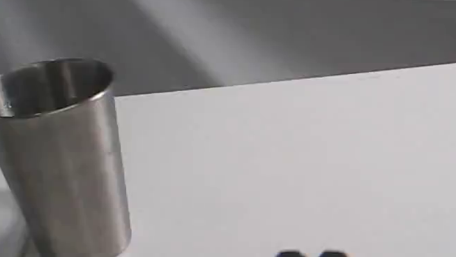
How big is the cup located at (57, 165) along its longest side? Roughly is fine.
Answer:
6 in
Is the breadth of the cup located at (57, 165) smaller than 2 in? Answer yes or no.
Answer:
No
